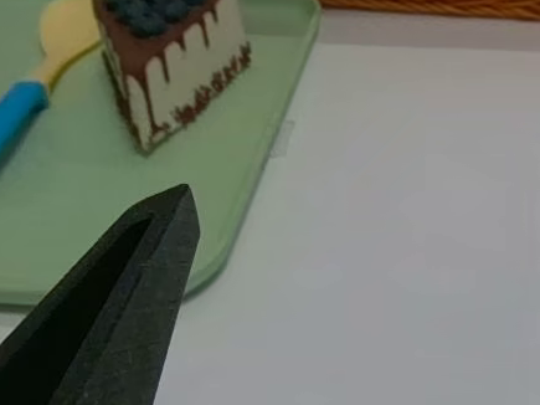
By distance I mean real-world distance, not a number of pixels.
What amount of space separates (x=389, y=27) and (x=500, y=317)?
0.239 metres

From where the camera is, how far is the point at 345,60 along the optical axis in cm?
44.2

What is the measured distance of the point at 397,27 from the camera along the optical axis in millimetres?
468

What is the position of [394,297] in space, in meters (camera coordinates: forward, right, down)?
(0.291, 0.046, 0.035)

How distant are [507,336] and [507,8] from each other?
0.256m

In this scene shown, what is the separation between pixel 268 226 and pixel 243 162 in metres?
0.046

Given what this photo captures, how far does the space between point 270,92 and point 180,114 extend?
51 mm

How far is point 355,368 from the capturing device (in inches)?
10.50

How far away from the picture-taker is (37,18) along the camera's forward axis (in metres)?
0.505

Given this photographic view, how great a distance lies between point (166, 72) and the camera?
1.225ft

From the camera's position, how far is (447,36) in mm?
455

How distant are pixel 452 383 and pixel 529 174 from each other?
125mm

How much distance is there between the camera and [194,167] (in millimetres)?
369

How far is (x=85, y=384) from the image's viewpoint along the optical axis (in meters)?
0.085

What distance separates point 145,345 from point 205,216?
23.7 cm

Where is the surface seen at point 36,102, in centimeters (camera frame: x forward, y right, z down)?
(41.1, -10.6, -4.6)

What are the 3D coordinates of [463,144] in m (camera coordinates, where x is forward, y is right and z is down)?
(0.366, 0.090, -0.027)

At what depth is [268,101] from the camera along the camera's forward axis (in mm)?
409
